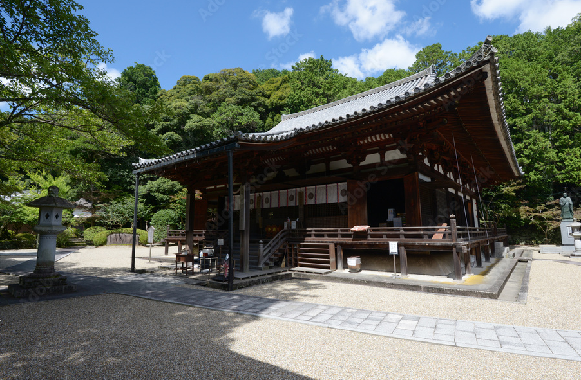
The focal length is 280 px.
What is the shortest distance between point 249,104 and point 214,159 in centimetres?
2511

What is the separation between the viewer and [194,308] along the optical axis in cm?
567

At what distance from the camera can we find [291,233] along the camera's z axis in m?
10.7

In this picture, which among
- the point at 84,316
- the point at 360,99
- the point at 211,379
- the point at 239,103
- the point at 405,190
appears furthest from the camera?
the point at 239,103

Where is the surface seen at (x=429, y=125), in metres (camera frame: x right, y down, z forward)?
(4.01, -1.87, 8.02)

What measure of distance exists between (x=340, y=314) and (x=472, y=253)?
24.8 ft

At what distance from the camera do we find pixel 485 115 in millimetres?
7668

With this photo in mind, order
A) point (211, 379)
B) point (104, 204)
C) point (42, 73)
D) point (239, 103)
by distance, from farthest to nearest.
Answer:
point (239, 103) > point (104, 204) > point (42, 73) > point (211, 379)

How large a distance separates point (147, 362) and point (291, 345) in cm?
168

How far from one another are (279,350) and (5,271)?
13.2 metres

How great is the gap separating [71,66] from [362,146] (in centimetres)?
808

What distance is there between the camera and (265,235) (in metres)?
12.9

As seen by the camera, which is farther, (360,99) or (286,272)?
(360,99)

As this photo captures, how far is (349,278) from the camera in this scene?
802 cm

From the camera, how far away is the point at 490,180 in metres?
17.5

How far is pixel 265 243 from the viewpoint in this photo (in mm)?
11301

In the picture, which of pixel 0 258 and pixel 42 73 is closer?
pixel 42 73

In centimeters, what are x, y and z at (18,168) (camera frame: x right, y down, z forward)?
(-834, -65, 910)

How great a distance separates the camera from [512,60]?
26.2m

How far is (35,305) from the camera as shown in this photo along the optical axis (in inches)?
234

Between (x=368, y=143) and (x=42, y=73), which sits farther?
(x=368, y=143)

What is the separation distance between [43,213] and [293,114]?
521 inches

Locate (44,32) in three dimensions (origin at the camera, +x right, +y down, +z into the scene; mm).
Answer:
(-5545, -3565, 6688)
